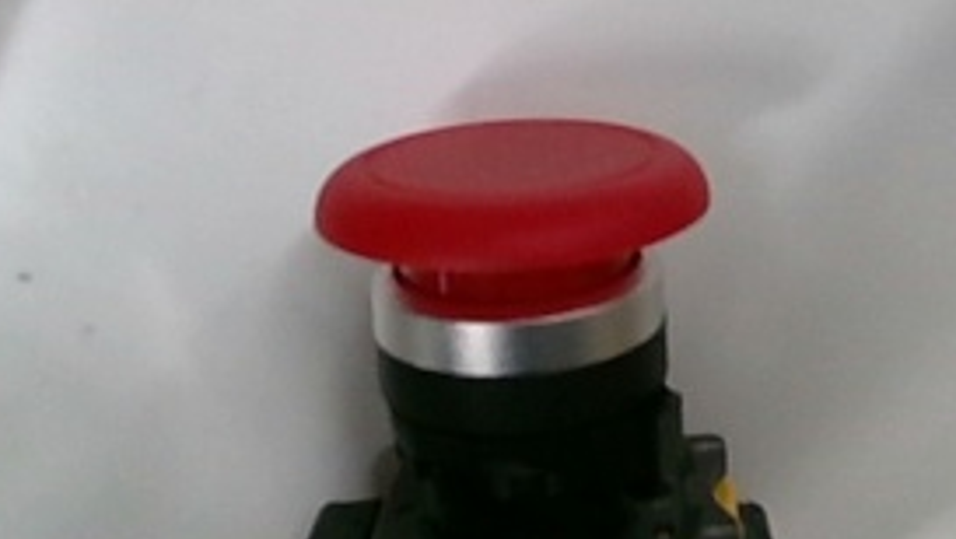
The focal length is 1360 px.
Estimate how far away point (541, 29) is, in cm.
16.4
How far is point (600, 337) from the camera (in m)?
0.13
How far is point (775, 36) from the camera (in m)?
0.17
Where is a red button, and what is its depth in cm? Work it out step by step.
Pixel: (509, 218)
Endpoints: (316, 218), (695, 218)
Apparent size = 695 - 316 = 379 px
True size ≈ 3.7 cm
Distance from the camera = focal length * true size / apparent size = 1360 * 3.7 / 379 = 13.3 cm
